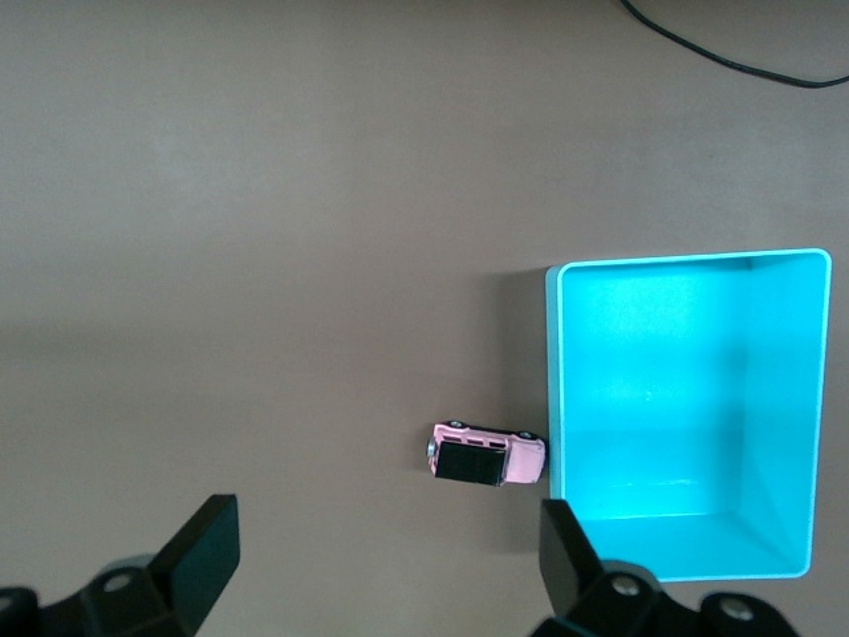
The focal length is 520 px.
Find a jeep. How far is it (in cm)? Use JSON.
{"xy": [488, 458], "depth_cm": 54.4}
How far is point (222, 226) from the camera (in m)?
0.547
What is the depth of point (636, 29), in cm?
50.9
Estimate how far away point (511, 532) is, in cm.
60.1
